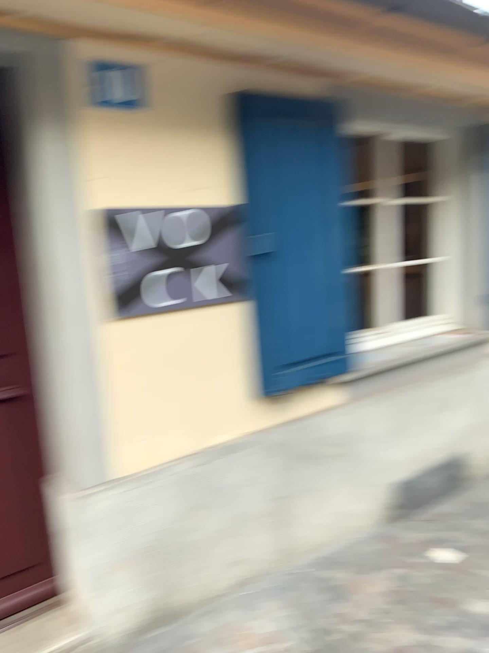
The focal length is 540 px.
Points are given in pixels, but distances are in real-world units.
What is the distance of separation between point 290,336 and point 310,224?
1.70ft

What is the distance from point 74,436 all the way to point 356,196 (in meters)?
2.01

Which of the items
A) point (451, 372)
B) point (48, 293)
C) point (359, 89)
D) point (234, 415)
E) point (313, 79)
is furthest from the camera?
point (451, 372)

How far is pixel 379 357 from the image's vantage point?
2957 millimetres

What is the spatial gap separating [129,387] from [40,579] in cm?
84

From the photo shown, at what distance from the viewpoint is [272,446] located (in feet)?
7.99

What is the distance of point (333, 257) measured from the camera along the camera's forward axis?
2.57 m

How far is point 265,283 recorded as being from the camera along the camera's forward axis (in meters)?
2.32

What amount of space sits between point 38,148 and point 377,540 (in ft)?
7.83

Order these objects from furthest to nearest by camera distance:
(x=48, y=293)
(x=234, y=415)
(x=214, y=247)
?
(x=234, y=415) → (x=214, y=247) → (x=48, y=293)

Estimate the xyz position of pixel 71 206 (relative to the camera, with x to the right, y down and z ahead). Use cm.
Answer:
(-59, -40, 183)

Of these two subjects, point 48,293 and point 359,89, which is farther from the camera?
point 359,89

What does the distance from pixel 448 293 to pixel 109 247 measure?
2467 mm

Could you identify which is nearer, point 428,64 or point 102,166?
point 102,166

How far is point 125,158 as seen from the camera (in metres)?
1.94

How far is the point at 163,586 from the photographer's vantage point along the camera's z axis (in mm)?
2123

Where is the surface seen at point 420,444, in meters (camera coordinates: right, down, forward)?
(1.03, 0.70, 3.20)

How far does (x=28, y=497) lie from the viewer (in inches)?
79.5

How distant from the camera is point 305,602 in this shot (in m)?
2.32

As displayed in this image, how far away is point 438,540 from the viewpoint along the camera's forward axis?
9.23ft

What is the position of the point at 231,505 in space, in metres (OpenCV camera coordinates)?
(-0.06, 0.77, 2.31)

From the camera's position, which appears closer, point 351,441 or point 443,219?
point 351,441

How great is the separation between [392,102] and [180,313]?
1683 mm
